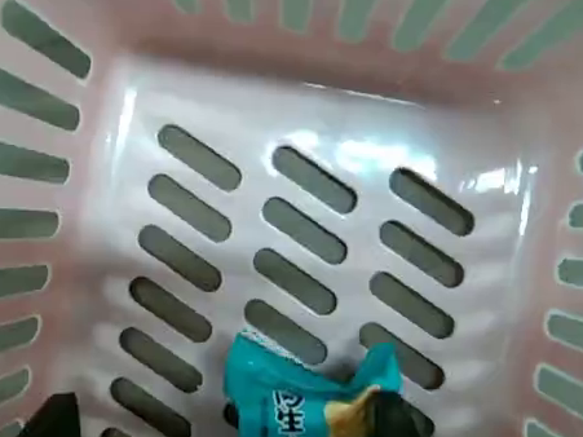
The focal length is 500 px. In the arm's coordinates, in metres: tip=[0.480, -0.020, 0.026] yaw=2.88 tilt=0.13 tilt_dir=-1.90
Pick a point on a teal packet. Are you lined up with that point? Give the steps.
Teal packet: at (305, 431)
Where the gripper would land: (231, 389)
Offset right in the picture ≈ 0.023 m
Offset up in the picture ≈ -0.010 m
Picture right, in the arm's axes = (cos(yaw), sin(yaw)) = (cos(2.88), sin(2.88)) = (-0.966, 0.259)
Picture up, in the arm's axes = (-sin(yaw), cos(yaw)) = (-0.259, -0.966)
Move = offset right · picture right + offset up · picture up = 0.023 · (-0.966, 0.259) + (-0.010) · (-0.259, -0.966) = (-0.020, 0.016) m
Goal = tip + move = (0.480, -0.020) + (-0.020, 0.016) = (0.460, -0.004) m
Length of the move = √((-0.020)² + 0.016²) = 0.026 m
Lined up (within 0.02 m)? 0.026 ≥ 0.02, so no
